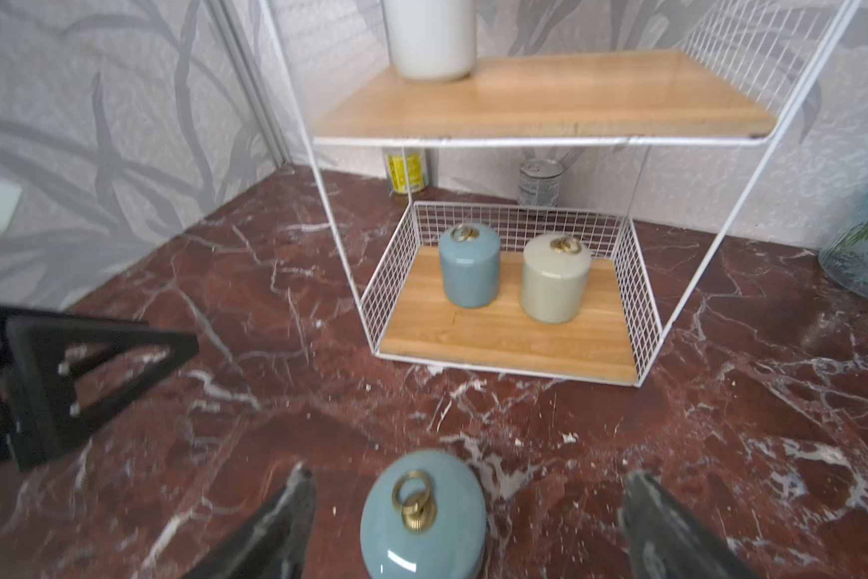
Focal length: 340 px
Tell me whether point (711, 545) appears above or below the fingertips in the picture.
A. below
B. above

A.

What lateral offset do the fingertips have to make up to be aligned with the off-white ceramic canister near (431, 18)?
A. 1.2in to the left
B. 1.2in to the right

A.

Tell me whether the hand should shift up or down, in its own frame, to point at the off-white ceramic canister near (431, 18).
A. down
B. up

B.

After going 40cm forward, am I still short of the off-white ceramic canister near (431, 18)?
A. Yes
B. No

B.

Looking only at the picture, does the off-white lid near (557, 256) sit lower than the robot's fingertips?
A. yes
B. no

B.

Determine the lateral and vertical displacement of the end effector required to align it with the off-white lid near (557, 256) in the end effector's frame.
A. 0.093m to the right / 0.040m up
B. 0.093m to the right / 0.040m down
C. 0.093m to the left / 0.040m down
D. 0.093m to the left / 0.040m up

B.

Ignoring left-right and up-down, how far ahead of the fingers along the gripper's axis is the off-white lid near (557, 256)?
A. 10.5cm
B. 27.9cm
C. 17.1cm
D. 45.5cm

B.

